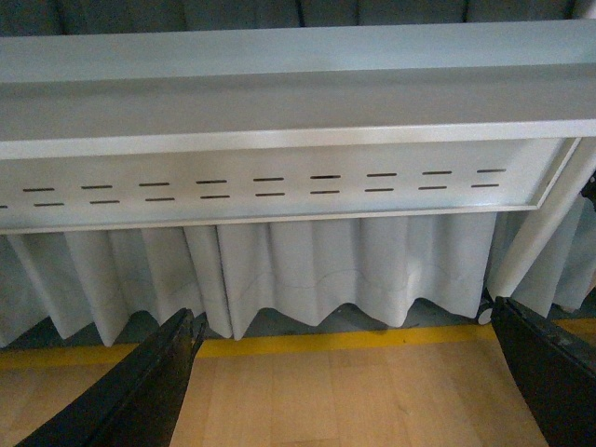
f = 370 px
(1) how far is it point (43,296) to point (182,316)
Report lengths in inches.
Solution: 31.4 in
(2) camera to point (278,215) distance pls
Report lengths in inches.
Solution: 24.0 in
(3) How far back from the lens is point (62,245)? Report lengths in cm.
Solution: 73.4 cm
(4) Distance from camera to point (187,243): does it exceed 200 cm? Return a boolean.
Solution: False
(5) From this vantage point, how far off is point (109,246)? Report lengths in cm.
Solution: 71.7 cm
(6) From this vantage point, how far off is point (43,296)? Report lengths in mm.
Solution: 721 mm
